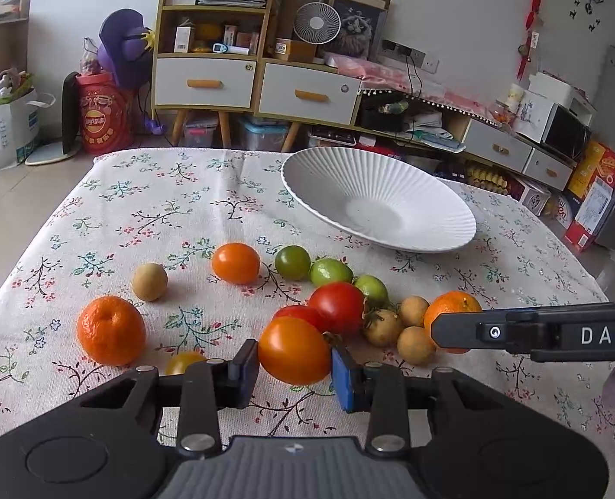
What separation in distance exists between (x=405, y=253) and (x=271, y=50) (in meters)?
1.057

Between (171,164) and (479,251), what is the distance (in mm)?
399

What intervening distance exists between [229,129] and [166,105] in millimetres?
267

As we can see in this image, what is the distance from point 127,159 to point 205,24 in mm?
971

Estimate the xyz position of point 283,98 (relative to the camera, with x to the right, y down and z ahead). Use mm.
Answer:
(-84, -561, 1101)

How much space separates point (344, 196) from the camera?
359 mm

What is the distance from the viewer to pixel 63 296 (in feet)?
0.617

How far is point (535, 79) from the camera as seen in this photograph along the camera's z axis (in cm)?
128.3

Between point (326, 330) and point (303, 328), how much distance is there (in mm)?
45

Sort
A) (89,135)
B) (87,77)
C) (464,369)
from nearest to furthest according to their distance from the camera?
(464,369), (87,77), (89,135)

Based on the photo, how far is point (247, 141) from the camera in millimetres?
1260

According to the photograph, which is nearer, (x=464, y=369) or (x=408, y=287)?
(x=464, y=369)

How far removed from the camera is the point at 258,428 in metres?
0.153

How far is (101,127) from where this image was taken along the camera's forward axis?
40.45 inches

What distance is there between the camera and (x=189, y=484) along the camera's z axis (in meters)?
0.043

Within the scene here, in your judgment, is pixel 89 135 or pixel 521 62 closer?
pixel 89 135

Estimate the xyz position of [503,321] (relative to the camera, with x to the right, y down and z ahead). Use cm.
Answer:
(8.3, 2.8, 11.4)

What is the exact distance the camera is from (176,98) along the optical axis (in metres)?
1.018

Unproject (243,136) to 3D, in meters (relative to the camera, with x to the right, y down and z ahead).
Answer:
(-0.261, -0.474, 1.265)

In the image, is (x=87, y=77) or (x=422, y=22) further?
(x=422, y=22)

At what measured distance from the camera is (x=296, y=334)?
14.0 cm

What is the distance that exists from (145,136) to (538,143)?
192.1 cm

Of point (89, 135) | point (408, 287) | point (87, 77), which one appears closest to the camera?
point (408, 287)
